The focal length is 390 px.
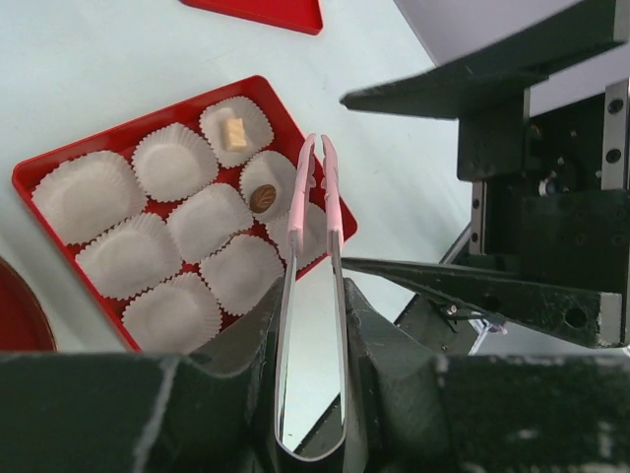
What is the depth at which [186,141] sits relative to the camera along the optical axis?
15.27 inches

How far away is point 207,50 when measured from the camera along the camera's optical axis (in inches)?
17.53

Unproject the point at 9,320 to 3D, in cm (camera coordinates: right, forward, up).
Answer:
(-24.2, 29.8, -6.3)

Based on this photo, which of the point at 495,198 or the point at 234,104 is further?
the point at 234,104

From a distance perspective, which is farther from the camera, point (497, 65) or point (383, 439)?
point (497, 65)

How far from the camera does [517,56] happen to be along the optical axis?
16.7 centimetres

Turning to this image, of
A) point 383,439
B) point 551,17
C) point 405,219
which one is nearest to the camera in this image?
point 383,439

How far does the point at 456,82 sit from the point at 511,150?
4.7 centimetres

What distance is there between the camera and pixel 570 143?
0.181 m

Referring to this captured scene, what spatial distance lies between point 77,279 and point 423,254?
0.424m

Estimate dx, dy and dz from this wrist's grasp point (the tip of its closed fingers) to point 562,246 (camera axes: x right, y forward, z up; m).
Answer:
(0.109, 0.018, 0.014)

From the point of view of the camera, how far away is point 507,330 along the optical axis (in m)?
0.604

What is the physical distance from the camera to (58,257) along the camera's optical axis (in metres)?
0.328

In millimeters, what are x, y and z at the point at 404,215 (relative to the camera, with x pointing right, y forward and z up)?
(123, 551, 35)

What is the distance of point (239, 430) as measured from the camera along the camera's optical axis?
6.5 cm

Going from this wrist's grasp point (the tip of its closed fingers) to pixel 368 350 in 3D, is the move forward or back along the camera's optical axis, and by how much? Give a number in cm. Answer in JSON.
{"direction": "back", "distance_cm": 7.0}

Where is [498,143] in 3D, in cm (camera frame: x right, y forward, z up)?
(9.6, 20.3, 5.1)

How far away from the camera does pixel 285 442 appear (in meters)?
0.394

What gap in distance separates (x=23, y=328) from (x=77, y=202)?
110 mm

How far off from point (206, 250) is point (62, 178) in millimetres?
135

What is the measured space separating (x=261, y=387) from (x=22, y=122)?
1.239ft

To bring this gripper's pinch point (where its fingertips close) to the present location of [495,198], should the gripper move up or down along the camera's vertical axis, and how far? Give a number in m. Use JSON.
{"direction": "up", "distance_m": 0.041}

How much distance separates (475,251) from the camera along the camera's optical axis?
0.735 ft

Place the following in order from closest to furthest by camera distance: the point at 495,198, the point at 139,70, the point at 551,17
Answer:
the point at 551,17, the point at 495,198, the point at 139,70

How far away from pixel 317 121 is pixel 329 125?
1.8 cm

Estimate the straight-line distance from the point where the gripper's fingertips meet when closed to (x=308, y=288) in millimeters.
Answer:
299

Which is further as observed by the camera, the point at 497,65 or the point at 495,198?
the point at 495,198
